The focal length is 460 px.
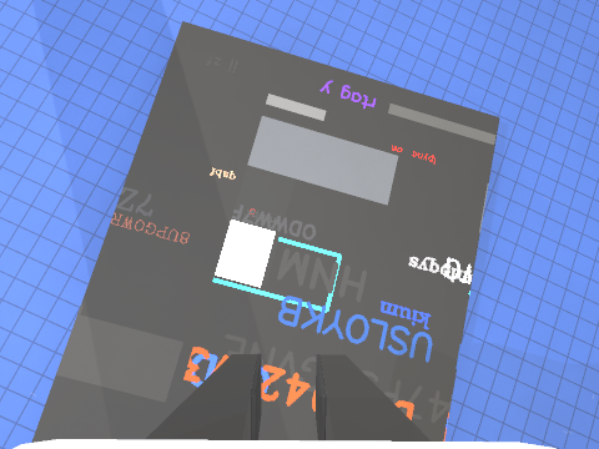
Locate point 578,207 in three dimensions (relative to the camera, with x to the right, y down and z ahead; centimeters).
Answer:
(14.6, -0.9, 24.7)

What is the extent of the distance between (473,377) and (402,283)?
5.8 centimetres

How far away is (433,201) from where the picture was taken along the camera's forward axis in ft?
0.734

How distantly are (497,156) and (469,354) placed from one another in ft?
0.339

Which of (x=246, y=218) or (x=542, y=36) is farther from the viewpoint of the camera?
(x=542, y=36)

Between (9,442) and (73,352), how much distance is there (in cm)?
4.6

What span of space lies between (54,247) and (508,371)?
22.0 cm

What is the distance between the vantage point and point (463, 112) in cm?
23.6

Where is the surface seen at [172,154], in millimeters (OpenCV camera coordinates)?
(-58, -32, 211)

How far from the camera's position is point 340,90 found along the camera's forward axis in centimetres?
22.9

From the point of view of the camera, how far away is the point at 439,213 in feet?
0.732

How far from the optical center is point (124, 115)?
224mm

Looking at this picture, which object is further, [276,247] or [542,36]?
[542,36]

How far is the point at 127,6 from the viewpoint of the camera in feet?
0.772

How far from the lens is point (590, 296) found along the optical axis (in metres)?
0.238

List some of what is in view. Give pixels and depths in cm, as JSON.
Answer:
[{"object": "book", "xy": [278, 245], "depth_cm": 20.9}]

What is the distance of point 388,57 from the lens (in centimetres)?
25.0
